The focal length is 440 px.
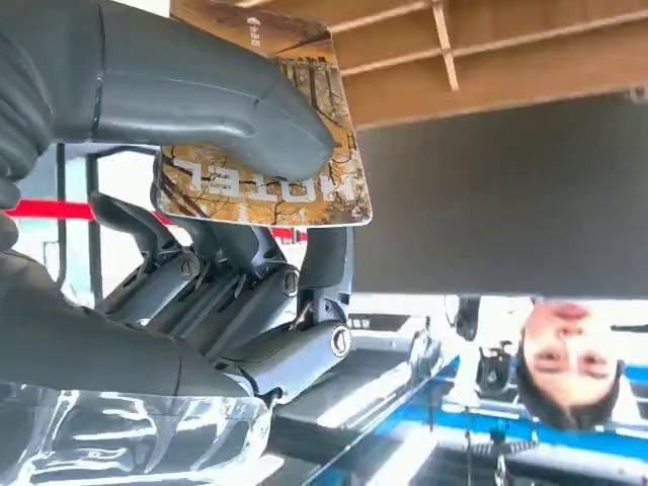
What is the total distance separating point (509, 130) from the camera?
0.269 metres

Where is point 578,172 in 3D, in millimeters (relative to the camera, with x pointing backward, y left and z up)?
(-245, -142, 39)

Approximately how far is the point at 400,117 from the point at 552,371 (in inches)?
26.89

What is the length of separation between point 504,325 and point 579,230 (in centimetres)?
193.6

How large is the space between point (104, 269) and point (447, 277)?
12.424 feet

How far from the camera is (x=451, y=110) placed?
9.00 inches

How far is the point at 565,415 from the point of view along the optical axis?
2.415ft

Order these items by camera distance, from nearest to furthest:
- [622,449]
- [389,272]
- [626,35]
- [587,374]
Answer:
[626,35], [389,272], [587,374], [622,449]

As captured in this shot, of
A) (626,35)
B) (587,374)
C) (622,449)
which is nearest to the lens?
(626,35)

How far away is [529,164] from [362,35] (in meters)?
0.124

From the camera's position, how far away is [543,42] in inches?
8.04

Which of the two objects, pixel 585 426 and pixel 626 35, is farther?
pixel 585 426

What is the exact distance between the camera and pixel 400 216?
0.288 metres

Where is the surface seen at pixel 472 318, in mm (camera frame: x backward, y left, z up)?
(-2039, -687, -351)

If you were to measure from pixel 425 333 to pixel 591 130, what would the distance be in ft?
18.015

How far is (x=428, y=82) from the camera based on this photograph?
0.233 metres

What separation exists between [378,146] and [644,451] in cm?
466.6

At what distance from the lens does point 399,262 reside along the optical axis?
27.8 centimetres

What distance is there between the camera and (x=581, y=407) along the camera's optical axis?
2.383 ft

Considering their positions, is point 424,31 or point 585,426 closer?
point 424,31

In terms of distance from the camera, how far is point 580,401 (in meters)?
0.726

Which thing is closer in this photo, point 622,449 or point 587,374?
point 587,374

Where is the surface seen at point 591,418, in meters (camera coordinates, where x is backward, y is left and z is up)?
(-0.728, -0.446, -0.293)
